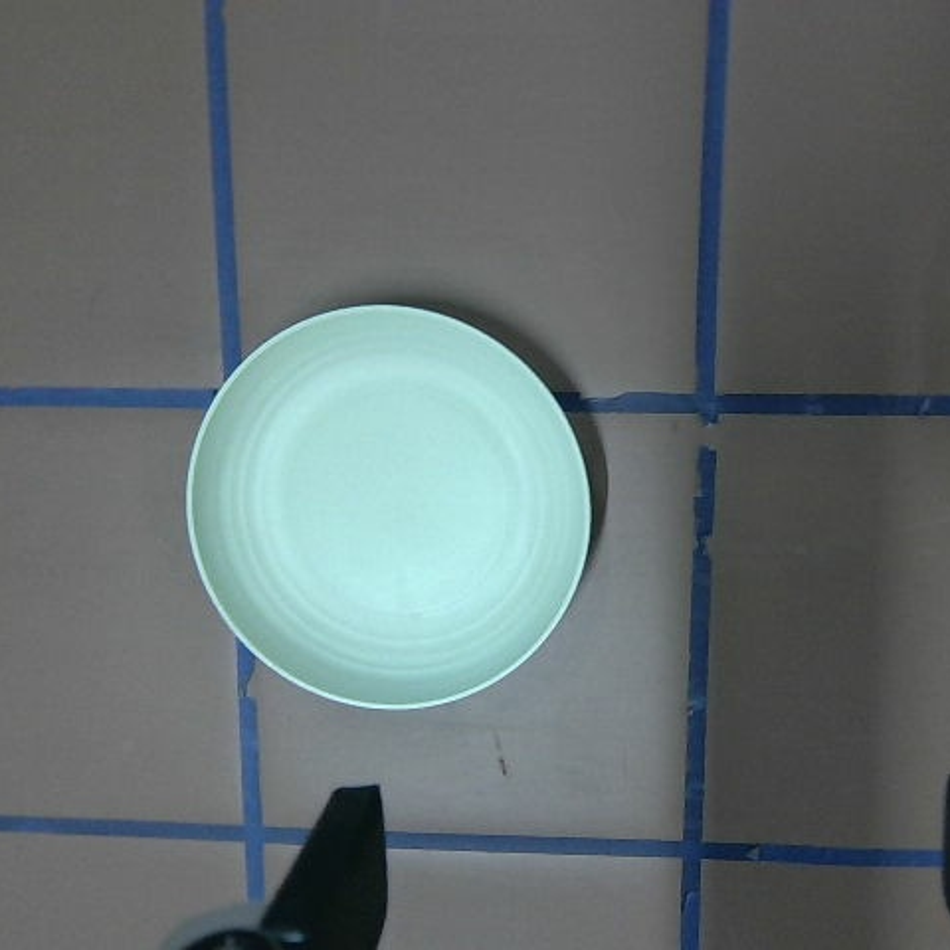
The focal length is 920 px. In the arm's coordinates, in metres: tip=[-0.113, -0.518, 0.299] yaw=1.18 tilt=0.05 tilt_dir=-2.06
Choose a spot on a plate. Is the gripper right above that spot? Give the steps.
Plate: at (390, 495)
Where the gripper would land: (647, 524)
Error right in the picture ~ -0.131 m
Error up in the picture ~ 0.018 m
Picture right, in the arm's axes = (cos(yaw), sin(yaw)) = (cos(1.18), sin(1.18)) = (0.381, 0.925)
Picture up, in the arm's axes = (-sin(yaw), cos(yaw)) = (-0.925, 0.381)
Move = error right * picture right + error up * picture up = -0.131 * (0.381, 0.925) + 0.018 * (-0.925, 0.381) = (-0.067, -0.114) m
Target = tip + move = (-0.113, -0.518) + (-0.067, -0.114) = (-0.180, -0.632) m
Distance to move = sqrt((-0.067)**2 + (-0.114)**2) = 0.132 m
Lined up (within 0.02 m)? 0.132 >= 0.02, so no
